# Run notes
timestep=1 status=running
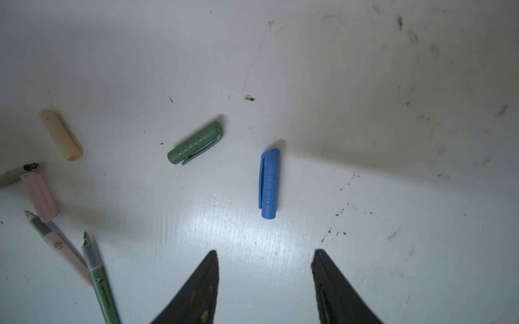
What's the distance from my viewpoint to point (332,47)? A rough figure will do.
14 cm.

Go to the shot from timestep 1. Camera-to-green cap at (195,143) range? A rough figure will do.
17 cm.

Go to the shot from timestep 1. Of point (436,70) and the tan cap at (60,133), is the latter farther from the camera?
Yep.

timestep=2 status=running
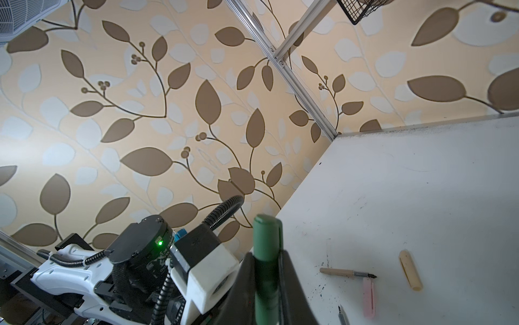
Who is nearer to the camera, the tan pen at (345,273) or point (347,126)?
The tan pen at (345,273).

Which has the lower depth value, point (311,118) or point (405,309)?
Point (405,309).

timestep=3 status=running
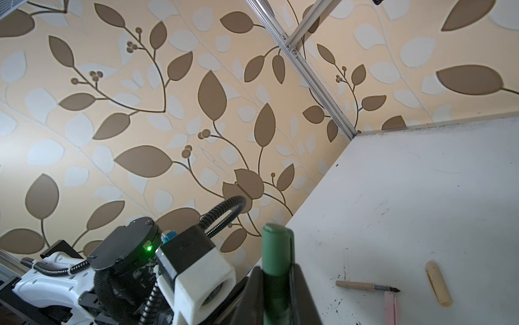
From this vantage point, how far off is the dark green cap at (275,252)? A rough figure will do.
9 cm.

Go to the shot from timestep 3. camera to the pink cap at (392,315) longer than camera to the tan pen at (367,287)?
Nope.

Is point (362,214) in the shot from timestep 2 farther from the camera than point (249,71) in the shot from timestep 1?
Yep.

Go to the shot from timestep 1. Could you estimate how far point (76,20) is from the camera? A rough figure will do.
19 cm.

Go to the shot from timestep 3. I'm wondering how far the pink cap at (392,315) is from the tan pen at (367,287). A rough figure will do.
6 cm.

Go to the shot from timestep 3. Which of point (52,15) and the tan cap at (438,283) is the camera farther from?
Point (52,15).

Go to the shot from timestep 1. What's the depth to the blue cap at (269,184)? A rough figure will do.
16 cm.

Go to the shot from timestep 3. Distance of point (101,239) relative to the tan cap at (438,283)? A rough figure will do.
82 cm.

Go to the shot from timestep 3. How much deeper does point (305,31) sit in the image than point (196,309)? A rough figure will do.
50 cm.

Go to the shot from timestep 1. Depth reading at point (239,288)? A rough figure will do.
19 cm.

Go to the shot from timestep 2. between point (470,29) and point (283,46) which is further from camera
Point (283,46).

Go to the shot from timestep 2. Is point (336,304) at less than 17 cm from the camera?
Nope.

